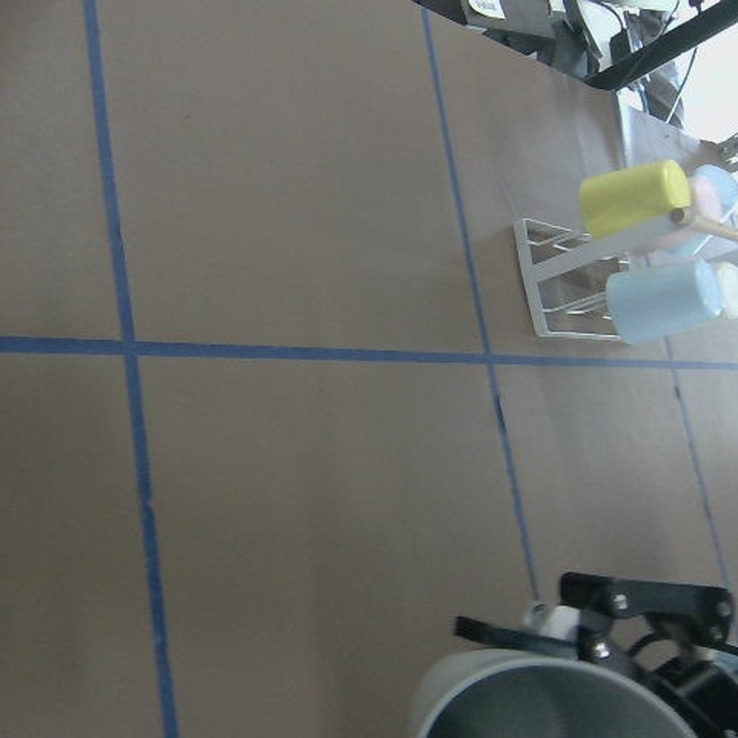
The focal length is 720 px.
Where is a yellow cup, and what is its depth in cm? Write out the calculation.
Location: (623, 199)
Opposite edges: (625, 169), (642, 220)
Apparent span = √((642 − 625)² + (220 − 169)²) = 54 px
Physical span ≈ 5.5 cm
Depth = focal length × physical span ÷ apparent span = 720 × 5.5 ÷ 54 = 73.3 cm
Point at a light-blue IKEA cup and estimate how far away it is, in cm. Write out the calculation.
Location: (660, 300)
Opposite edges: (656, 267), (673, 335)
Apparent span = √((673 − 656)² + (335 − 267)²) = 70 px
Physical span ≈ 6.9 cm
Depth = focal length × physical span ÷ apparent span = 720 × 6.9 ÷ 70 = 71.0 cm
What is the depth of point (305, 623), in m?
0.514
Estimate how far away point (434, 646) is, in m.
0.583
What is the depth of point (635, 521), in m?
0.810
